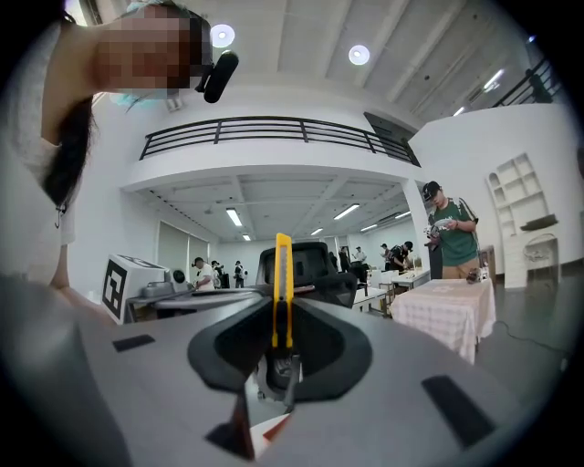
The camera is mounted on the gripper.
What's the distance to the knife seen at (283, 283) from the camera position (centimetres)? about 10.6 centimetres
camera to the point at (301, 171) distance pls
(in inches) about 75.9 inches
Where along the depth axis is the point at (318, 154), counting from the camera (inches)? about 73.7 inches
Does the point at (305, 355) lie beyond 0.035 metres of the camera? yes
